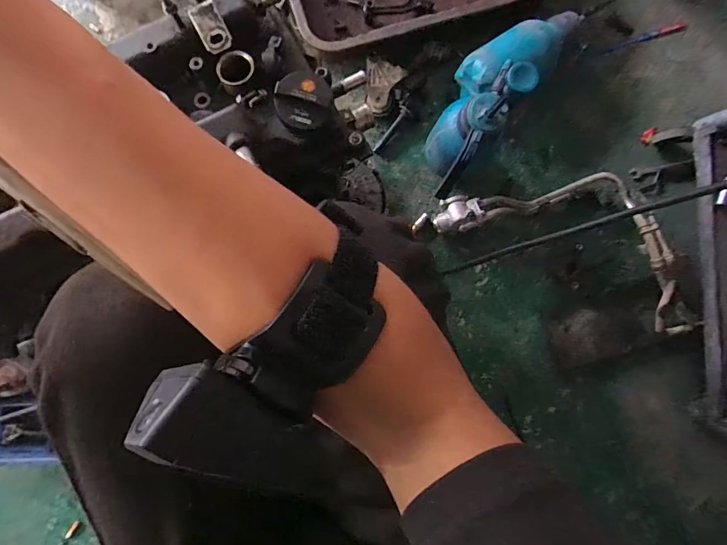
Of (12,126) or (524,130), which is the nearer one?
(12,126)

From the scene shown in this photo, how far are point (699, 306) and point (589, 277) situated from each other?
236mm

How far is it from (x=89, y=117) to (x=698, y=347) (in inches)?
50.95

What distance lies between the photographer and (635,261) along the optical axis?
993mm

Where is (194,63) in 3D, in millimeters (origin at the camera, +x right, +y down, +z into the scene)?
(-160, -198, 391)

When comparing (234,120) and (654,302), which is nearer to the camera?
(234,120)

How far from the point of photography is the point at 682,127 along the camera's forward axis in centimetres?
93.9

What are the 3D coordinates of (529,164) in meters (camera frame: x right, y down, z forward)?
(0.405, -0.264, 1.012)

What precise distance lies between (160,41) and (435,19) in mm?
684

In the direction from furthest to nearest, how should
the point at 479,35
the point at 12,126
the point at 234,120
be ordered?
1. the point at 479,35
2. the point at 234,120
3. the point at 12,126

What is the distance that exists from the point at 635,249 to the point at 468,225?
1.352ft

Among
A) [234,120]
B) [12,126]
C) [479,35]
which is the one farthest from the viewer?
[479,35]

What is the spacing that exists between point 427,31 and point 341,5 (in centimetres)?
22.4

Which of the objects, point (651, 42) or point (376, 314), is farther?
point (651, 42)

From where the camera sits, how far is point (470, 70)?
88.1 cm

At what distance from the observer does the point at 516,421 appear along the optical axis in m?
1.09

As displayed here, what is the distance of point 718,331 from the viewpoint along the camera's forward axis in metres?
0.91

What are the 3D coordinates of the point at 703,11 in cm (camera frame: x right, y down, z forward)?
(76.7, -59.0, 93.5)

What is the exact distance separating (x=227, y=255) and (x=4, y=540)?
4.633 ft

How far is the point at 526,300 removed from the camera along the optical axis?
107.9 centimetres

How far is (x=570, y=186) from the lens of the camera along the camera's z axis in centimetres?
98.5

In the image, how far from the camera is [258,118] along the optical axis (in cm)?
40.9

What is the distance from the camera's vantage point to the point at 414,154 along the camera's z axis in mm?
1009
